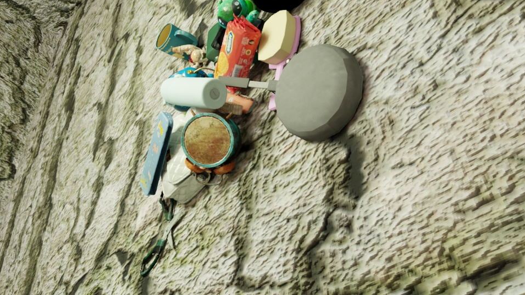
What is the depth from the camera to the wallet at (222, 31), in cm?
122.5
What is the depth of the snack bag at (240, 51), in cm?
112.8
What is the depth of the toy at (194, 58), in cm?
140.0
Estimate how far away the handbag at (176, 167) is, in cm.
118.5
